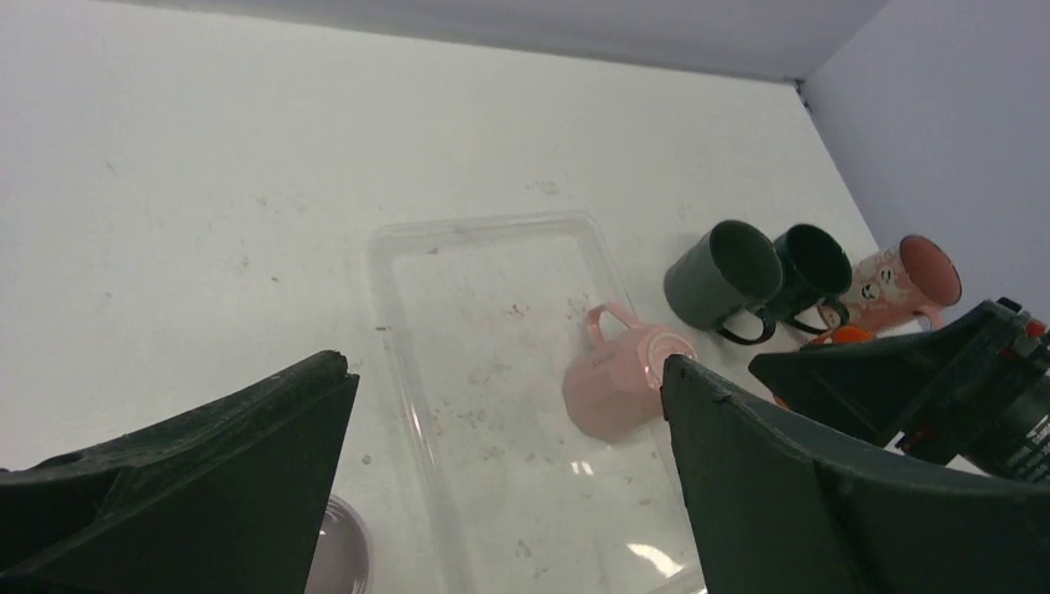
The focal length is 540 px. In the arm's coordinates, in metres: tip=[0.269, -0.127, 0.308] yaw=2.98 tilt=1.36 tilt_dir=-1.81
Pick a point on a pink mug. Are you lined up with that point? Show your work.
Pink mug: at (614, 378)
Where the gripper would land if lowered vertically: (373, 491)
Error right in the image ≈ 0.164 m
Error up in the image ≈ 0.086 m
Image right, in the arm's axes = (cos(yaw), sin(yaw)) = (cos(2.98), sin(2.98)) = (-0.987, 0.161)
Image up, in the arm's axes = (-sin(yaw), cos(yaw)) = (-0.161, -0.987)
Move = error right · image right + error up · image up = 0.164 · (-0.987, 0.161) + 0.086 · (-0.161, -0.987) = (-0.176, -0.058) m
New position = tip + move = (0.269, -0.127) + (-0.176, -0.058) = (0.093, -0.185) m
Distance to move = √((-0.176)² + (-0.058)²) = 0.185 m
Lined up (within 0.02 m)? 0.185 ≥ 0.02, so no
